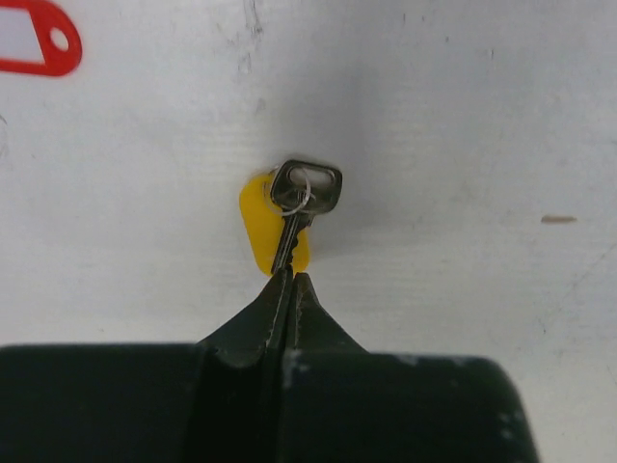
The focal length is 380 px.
Seen from the camera, which is farther off, the spot at pixel (x=370, y=98) or the spot at pixel (x=518, y=228)? Format: JSON
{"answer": "spot at pixel (x=518, y=228)"}
depth of the spot at pixel (x=523, y=331)
Give it in mm. Format: JSON
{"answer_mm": 179}
Let me check the distance from the spot at pixel (x=370, y=98) to the spot at pixel (x=343, y=243). Give it in mm. Format: JSON
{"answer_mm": 59}
Find the real distance, not the image one, between the spot at pixel (x=162, y=383) and the spot at pixel (x=297, y=252). Give it in mm. Format: JSON
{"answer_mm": 125}
